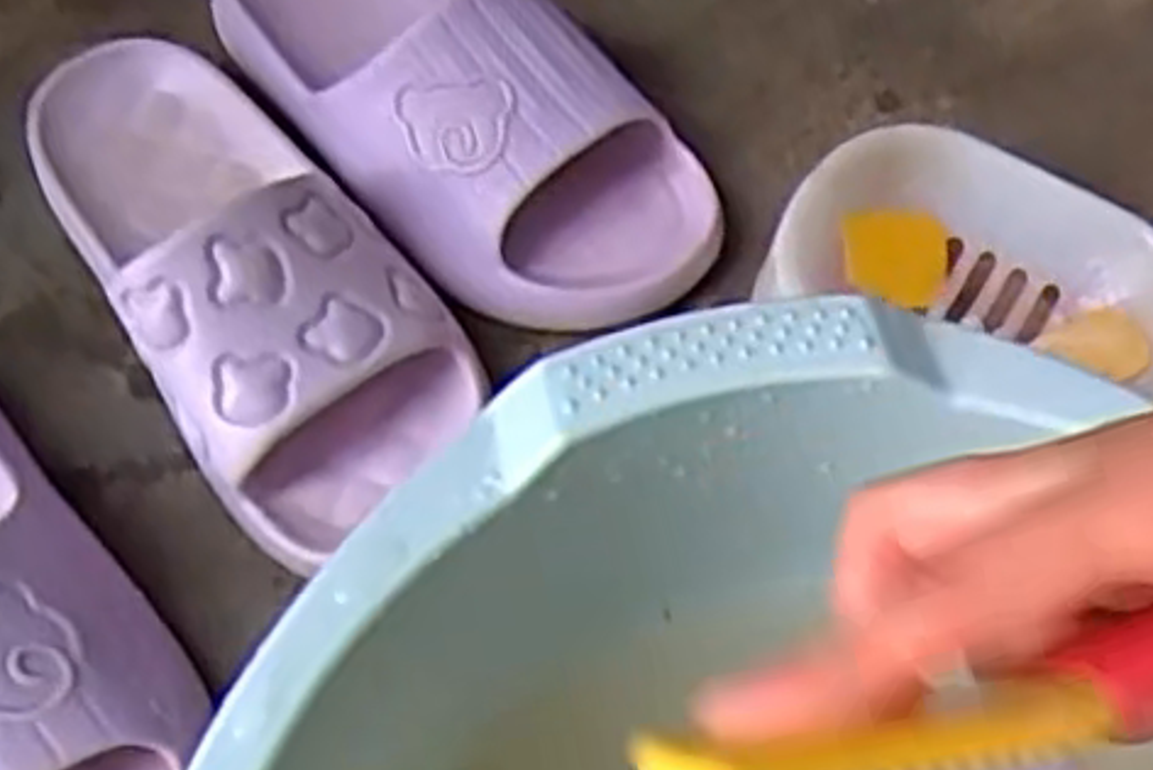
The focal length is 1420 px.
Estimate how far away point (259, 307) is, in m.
0.495
